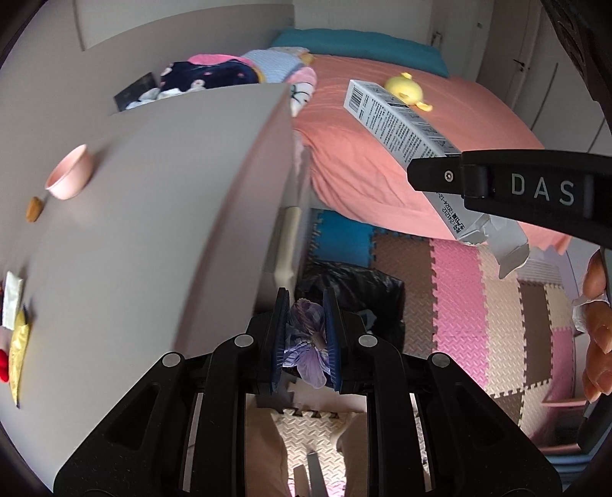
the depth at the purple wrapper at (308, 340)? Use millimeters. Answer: ~105 millimeters.
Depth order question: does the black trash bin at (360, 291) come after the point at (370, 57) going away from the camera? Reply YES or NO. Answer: NO.
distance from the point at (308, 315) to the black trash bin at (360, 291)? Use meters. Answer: ~0.707 meters.
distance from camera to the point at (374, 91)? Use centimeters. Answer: ~14.5 centimeters.
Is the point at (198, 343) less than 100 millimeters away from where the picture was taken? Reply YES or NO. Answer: NO.
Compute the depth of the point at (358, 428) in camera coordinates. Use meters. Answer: ~0.361 meters.
